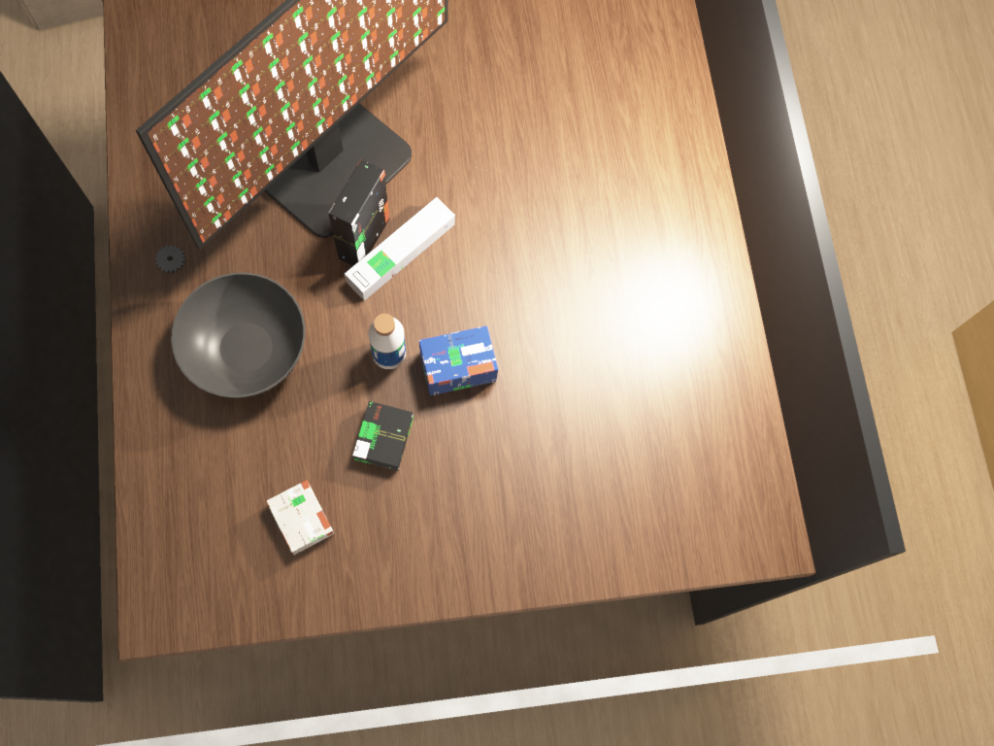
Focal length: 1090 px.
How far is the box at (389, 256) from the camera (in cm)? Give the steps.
True size ≈ 20.0 cm
Edges: (352, 288), (448, 209)
Size in the image = √((448 - 352)² + (288 - 209)²) = 124 px
Depth = focal length × true size / size in the image = 1090 × 20.0 / 124 = 175.8 cm
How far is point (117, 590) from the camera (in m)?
1.568
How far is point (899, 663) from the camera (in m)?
2.401
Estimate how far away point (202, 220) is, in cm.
154.8
